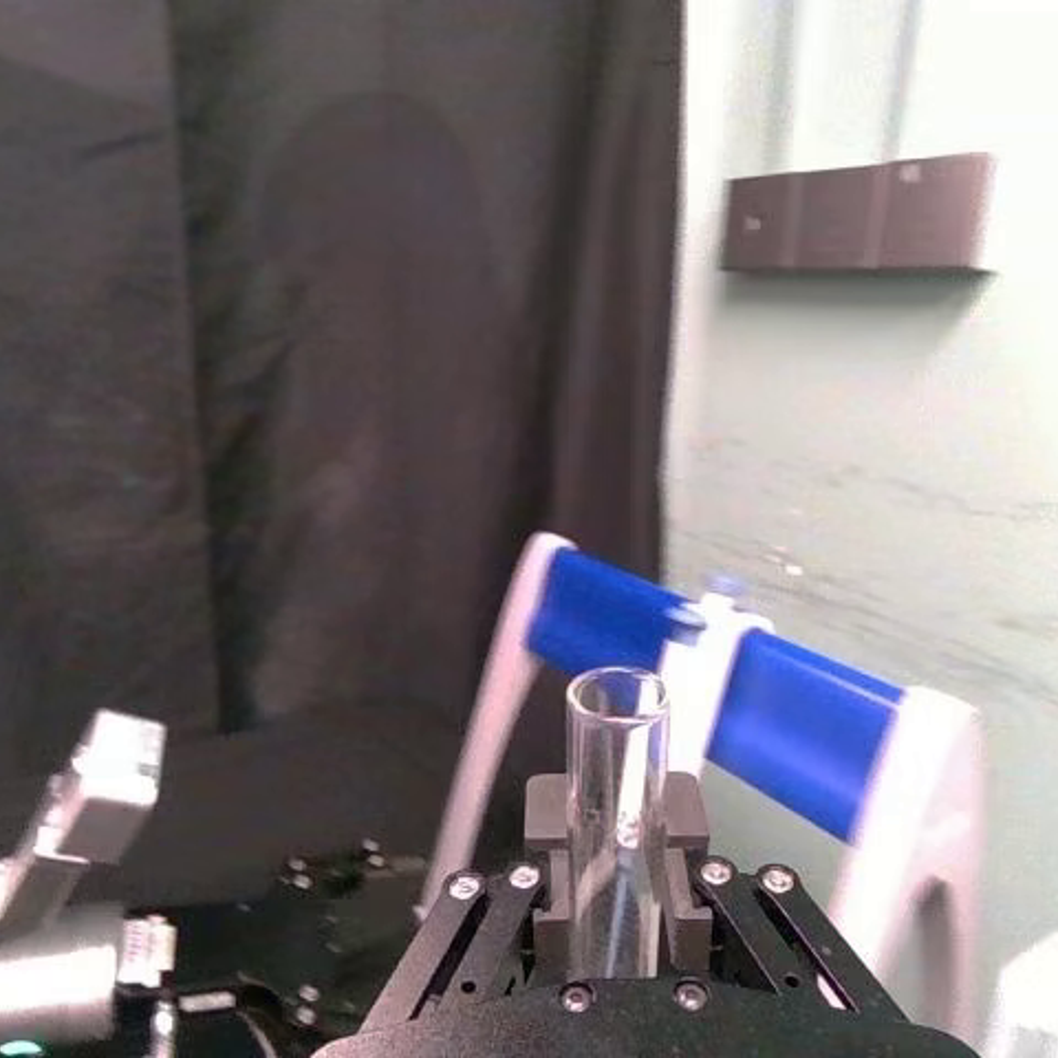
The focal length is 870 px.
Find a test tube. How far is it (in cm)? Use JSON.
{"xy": [602, 825], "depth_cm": 13.8}
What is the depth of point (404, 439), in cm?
83.6
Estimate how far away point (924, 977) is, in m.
0.417
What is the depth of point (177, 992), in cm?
38.4
